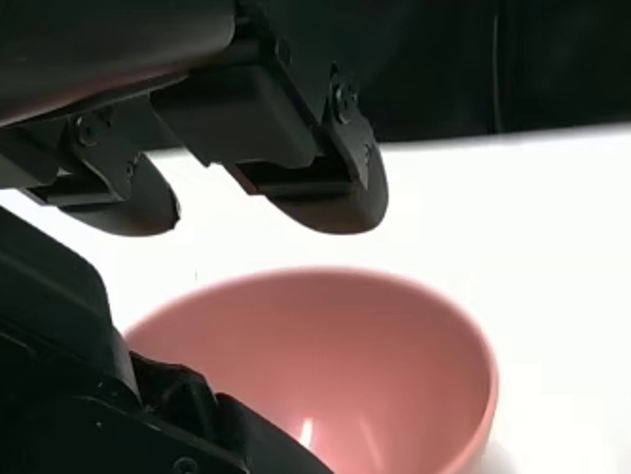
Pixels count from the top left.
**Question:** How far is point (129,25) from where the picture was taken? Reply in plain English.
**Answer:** Point (129,25) appears at a camera distance of 7.6 centimeters.

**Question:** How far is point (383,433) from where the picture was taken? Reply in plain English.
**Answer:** Point (383,433) appears at a camera distance of 24.2 centimeters.

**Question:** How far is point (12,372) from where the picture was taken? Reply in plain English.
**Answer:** Point (12,372) appears at a camera distance of 8.1 centimeters.

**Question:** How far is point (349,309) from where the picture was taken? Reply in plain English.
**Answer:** Point (349,309) appears at a camera distance of 24.6 centimeters.

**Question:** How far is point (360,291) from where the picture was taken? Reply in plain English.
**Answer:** Point (360,291) appears at a camera distance of 24.2 centimeters.

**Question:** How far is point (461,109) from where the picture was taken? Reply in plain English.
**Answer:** Point (461,109) appears at a camera distance of 82.7 centimeters.

